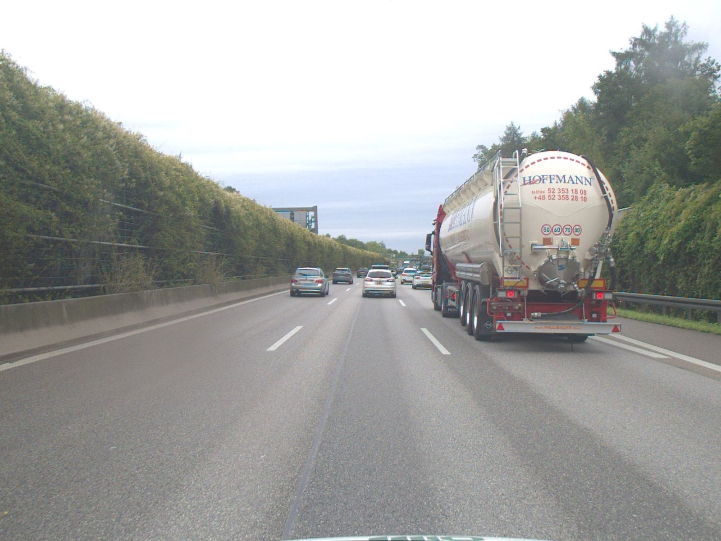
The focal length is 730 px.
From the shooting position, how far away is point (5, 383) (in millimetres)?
9558

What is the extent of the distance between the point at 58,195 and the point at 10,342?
4.36 meters

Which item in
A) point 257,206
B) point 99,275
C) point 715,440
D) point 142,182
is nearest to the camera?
point 715,440

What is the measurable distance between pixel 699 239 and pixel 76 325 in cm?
1918

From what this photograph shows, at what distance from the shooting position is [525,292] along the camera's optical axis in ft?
43.4

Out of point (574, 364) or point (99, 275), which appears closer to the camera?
point (574, 364)

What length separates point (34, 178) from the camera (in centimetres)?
1406

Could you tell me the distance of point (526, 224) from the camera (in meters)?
13.0

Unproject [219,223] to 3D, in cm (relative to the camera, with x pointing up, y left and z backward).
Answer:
(195, 612, -3186)

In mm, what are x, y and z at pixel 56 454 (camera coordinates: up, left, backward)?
(-1436, 2493, -6080)

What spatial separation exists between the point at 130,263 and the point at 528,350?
35.3ft

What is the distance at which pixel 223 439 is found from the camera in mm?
6544

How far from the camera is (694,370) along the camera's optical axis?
1111 centimetres

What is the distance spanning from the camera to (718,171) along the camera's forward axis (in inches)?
977

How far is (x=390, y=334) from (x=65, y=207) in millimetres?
7609

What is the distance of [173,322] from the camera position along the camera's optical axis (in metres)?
20.3

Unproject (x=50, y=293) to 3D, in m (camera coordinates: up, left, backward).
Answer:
(-0.46, 6.57, -15.69)

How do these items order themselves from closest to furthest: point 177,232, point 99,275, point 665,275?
point 99,275, point 177,232, point 665,275

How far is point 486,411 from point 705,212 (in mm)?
18718

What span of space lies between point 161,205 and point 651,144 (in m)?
24.4

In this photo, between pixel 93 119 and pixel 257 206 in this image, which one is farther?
pixel 257 206

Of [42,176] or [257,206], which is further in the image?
[257,206]

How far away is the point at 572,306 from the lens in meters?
13.4
